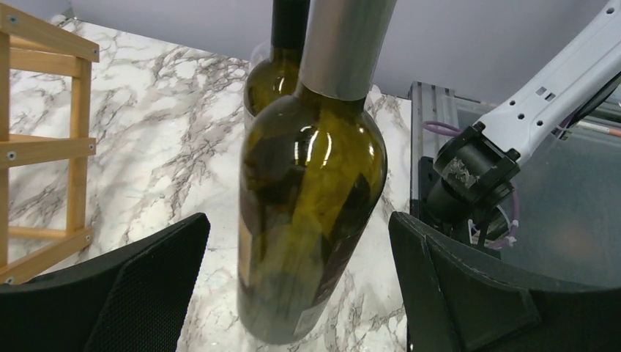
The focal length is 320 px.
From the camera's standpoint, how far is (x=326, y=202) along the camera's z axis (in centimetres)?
12.8

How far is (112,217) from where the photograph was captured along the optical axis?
396 millimetres

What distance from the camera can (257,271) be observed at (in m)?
0.164

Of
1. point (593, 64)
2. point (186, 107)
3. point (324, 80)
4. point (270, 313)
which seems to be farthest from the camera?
point (186, 107)

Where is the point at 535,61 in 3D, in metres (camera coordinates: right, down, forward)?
(0.411, -0.219, 0.580)

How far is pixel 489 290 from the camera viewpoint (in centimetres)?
6.9

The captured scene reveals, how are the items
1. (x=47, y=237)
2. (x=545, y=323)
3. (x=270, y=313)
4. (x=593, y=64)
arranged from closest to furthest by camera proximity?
(x=545, y=323) → (x=270, y=313) → (x=593, y=64) → (x=47, y=237)

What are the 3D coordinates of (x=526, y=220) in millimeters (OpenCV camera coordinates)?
(328, 62, 483)

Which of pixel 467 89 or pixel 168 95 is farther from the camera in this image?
pixel 467 89

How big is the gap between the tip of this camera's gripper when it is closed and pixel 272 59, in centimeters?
16.9

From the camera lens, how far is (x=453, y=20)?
0.554 meters

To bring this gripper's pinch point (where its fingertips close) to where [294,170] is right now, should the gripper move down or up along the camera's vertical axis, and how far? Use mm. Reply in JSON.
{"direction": "up", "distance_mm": 22}

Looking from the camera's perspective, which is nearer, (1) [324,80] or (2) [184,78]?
(1) [324,80]

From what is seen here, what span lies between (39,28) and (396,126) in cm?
49.4

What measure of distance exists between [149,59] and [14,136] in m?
0.316

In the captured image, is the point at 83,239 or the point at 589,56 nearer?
the point at 589,56

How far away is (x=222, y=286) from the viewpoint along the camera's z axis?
364 millimetres

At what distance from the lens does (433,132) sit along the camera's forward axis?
0.575 meters

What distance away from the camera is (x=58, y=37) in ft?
0.946

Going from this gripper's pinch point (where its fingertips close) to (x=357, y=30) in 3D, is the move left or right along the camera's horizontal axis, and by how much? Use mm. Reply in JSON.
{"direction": "right", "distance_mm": 21}

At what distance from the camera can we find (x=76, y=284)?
7.0cm

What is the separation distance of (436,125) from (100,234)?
0.554m

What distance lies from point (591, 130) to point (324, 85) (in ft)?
2.574

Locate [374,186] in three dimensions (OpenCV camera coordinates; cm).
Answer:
(2.6, 0.3, 13.3)

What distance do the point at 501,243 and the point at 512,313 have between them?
45.7 cm

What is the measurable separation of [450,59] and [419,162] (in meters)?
0.239

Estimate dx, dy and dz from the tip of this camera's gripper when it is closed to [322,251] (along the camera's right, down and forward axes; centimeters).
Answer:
(1.1, 1.3, -0.6)
